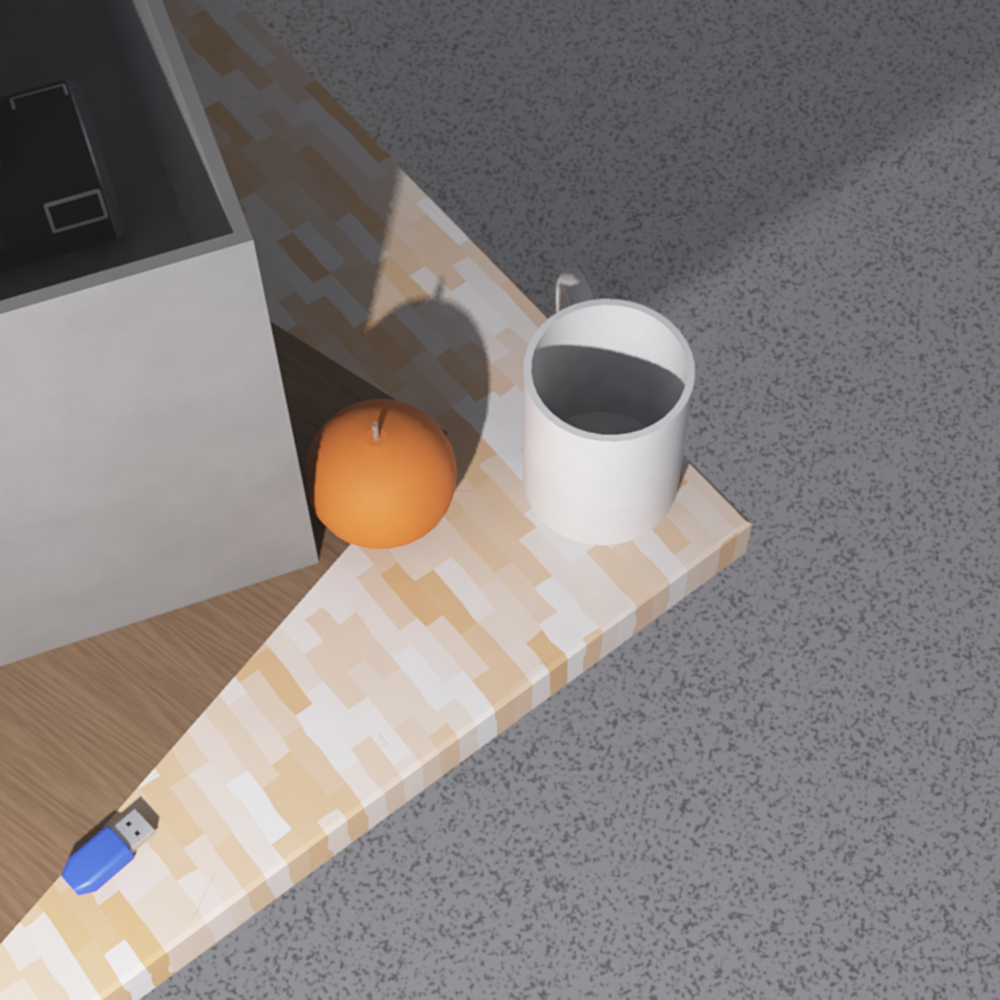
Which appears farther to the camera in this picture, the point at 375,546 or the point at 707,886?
the point at 707,886

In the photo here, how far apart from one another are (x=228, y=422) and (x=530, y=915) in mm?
1011

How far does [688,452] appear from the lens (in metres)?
1.815

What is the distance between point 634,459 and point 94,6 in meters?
0.407

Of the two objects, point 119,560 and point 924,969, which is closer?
point 119,560

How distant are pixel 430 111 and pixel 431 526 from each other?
1.363 m

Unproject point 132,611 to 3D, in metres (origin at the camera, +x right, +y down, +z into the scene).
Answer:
(-0.151, 0.046, 0.748)

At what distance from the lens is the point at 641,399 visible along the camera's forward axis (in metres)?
0.783

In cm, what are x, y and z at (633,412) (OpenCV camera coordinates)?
(5.8, -3.8, 79.5)

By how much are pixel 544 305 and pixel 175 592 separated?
1.195 m

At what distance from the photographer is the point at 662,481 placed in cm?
74.5

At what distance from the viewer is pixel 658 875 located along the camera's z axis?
160.1 centimetres

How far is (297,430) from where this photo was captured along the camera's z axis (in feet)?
2.632

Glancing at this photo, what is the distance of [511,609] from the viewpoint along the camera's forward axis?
0.759 metres

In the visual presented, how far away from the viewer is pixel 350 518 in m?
0.734

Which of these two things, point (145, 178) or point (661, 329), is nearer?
point (661, 329)

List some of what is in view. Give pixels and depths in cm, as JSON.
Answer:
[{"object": "plug", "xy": [106, 854], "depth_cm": 69.7}]

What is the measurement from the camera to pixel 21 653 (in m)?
0.745
